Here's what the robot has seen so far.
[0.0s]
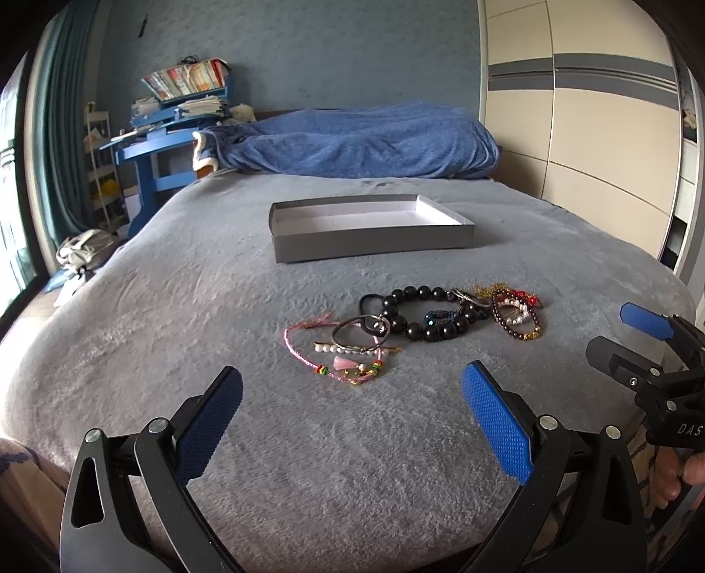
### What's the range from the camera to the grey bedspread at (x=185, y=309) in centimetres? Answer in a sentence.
The grey bedspread at (x=185, y=309) appears at a camera distance of 24.0cm.

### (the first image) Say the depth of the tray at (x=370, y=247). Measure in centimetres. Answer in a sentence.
Seen from the camera, the tray at (x=370, y=247) lies at a depth of 34.3cm.

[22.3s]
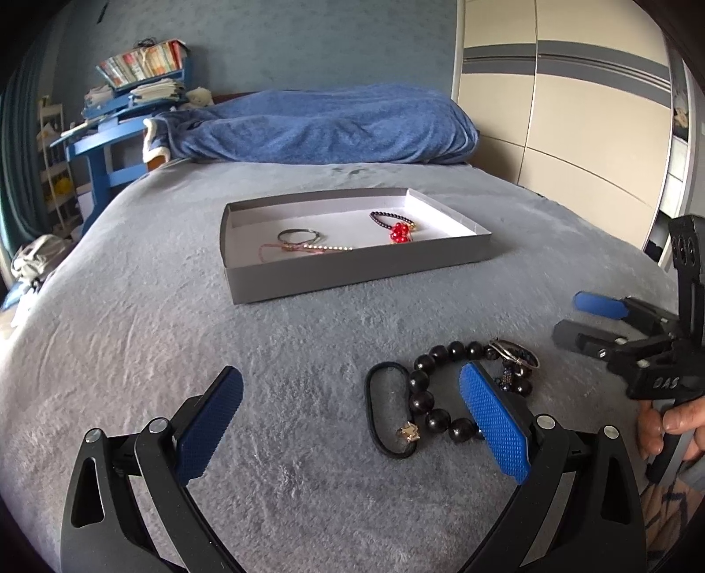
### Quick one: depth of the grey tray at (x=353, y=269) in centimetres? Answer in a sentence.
The z-distance from the camera to the grey tray at (x=353, y=269) is 23.5cm.

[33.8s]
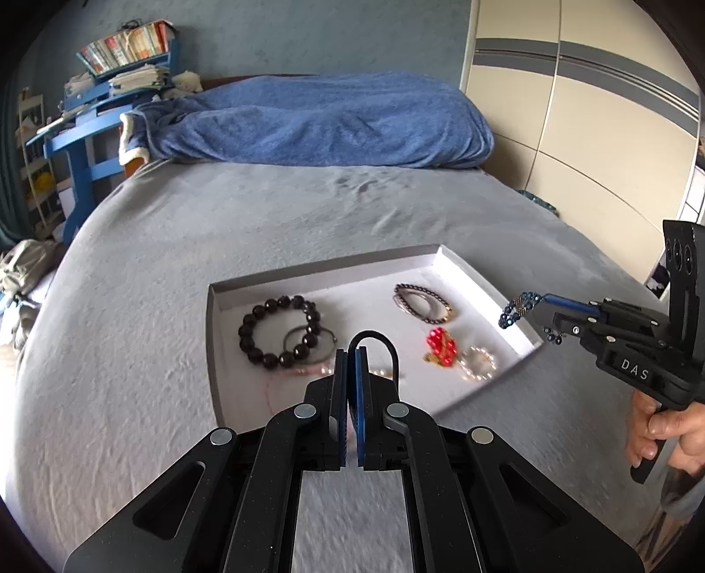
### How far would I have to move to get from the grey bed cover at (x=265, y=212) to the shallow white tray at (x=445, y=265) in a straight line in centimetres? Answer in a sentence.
The estimated distance from the shallow white tray at (x=445, y=265) to the grey bed cover at (x=265, y=212) is 31.8cm.

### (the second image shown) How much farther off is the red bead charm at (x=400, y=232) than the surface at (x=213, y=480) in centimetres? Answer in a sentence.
With the surface at (x=213, y=480) set to zero depth, the red bead charm at (x=400, y=232) sits at 21.4cm.

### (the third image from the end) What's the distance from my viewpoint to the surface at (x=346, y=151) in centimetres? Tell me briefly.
The surface at (x=346, y=151) sits 103.7cm from the camera.

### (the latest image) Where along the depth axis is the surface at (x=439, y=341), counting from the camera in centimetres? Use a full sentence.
The distance between the camera and the surface at (x=439, y=341) comes out to 24.2cm.

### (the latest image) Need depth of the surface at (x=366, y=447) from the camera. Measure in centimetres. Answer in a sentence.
The z-distance from the camera to the surface at (x=366, y=447) is 6.8cm.

